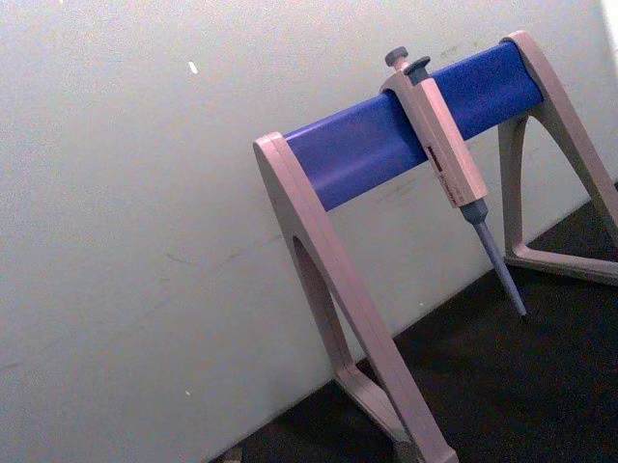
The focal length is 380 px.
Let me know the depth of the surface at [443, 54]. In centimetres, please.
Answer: Approximately 42.4 cm.
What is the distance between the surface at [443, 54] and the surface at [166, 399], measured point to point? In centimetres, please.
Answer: Approximately 47.2 cm.
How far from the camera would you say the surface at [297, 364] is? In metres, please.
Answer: Approximately 0.415 m.
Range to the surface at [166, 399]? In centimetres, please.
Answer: Approximately 37.9 cm.
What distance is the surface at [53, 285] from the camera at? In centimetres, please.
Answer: Approximately 33.5 cm.
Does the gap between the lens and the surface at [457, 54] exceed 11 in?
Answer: Yes.
